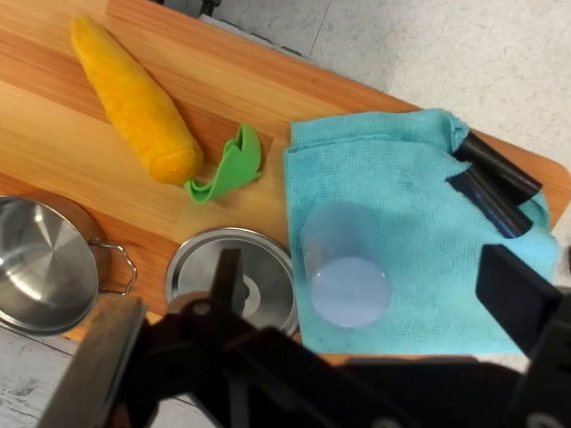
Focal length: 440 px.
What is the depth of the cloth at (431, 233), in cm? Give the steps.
Physical span ≈ 15.0 cm
Endpoints: (289, 242), (549, 226)
Apparent span = √((549 - 289)² + (242 - 226)²) = 260 px
Depth = focal length × physical span / apparent span = 440 × 15.0 / 260 = 25.4 cm
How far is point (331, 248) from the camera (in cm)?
21.5
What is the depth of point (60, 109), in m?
0.276
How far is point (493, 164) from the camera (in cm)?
24.1
